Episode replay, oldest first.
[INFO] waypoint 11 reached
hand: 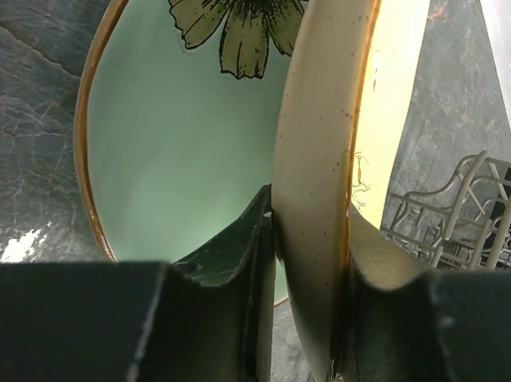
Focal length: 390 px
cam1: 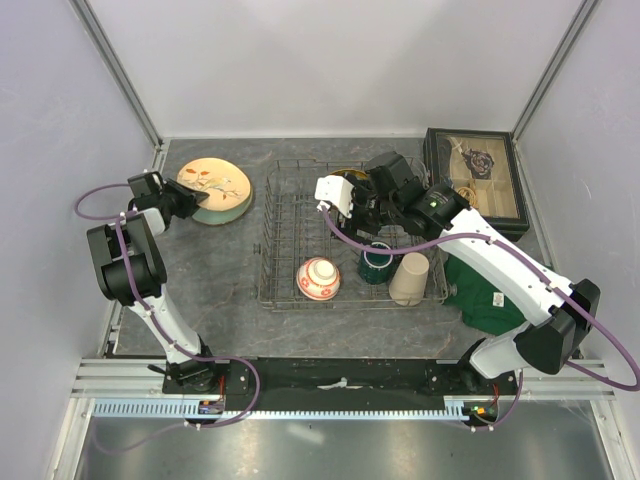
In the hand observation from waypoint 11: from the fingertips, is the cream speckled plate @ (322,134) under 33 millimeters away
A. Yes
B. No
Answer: B. No
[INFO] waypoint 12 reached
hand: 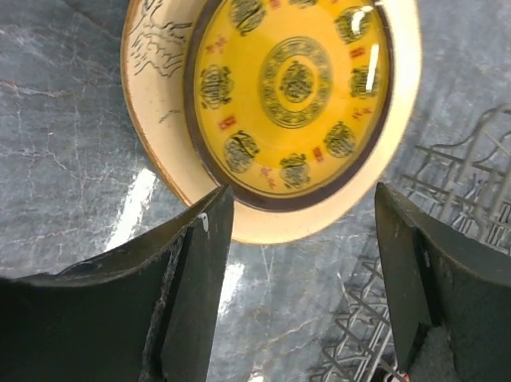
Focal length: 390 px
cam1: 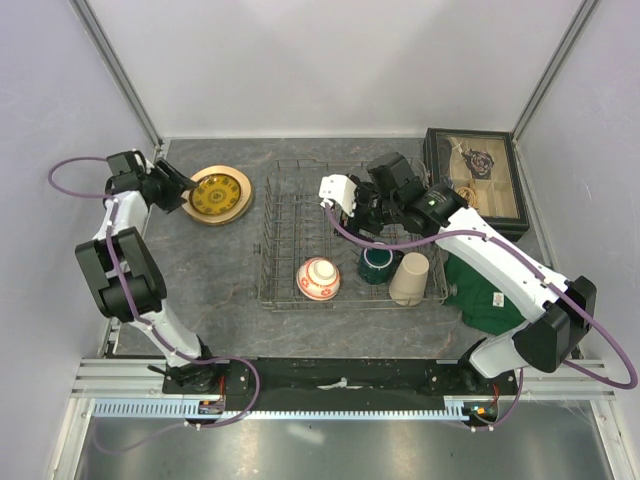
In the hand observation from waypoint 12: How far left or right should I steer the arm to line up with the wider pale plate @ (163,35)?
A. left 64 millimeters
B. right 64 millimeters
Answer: A. left 64 millimeters
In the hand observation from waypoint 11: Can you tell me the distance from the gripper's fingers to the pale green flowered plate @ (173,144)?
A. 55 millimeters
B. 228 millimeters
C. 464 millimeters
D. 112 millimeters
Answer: A. 55 millimeters
